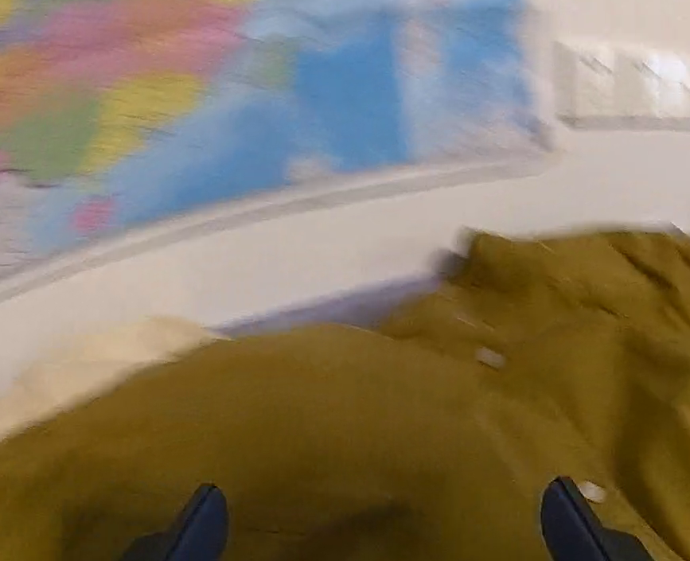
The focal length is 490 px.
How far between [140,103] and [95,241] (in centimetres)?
12.5

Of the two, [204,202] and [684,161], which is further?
[684,161]

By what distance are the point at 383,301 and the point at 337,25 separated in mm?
260

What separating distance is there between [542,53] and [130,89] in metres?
0.389

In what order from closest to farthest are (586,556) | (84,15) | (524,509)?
(586,556) → (524,509) → (84,15)

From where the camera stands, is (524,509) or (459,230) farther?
(459,230)

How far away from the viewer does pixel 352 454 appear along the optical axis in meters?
0.235

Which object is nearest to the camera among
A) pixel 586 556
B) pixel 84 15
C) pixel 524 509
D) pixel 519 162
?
pixel 586 556

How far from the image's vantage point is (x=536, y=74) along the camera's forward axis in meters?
0.439

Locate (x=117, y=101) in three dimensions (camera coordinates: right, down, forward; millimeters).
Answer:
(-195, -158, 366)

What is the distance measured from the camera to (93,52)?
1.144 feet

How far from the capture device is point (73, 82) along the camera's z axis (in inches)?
13.83

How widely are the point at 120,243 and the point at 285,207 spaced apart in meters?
0.150

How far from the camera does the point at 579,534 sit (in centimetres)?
7.9

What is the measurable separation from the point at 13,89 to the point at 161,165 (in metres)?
0.168

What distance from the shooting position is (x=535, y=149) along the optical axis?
461mm

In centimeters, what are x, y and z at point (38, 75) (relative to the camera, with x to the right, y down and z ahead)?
(-26.9, -18.9, 34.0)

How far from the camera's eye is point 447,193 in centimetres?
45.3

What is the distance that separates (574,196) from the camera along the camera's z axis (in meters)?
0.484

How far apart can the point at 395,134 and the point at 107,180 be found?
258 millimetres

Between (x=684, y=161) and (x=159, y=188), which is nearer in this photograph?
(x=159, y=188)

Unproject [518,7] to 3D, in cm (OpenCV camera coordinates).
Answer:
(16.5, -28.3, 41.6)

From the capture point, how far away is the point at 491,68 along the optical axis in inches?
16.90
